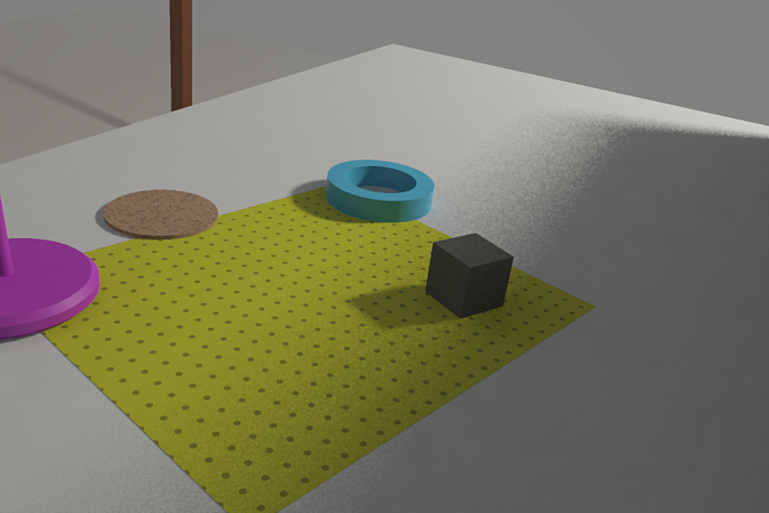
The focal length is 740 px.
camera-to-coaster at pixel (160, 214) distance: 69.7 cm.
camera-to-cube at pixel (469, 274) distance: 58.2 cm.
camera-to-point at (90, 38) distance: 517.7 cm.
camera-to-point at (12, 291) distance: 52.9 cm.
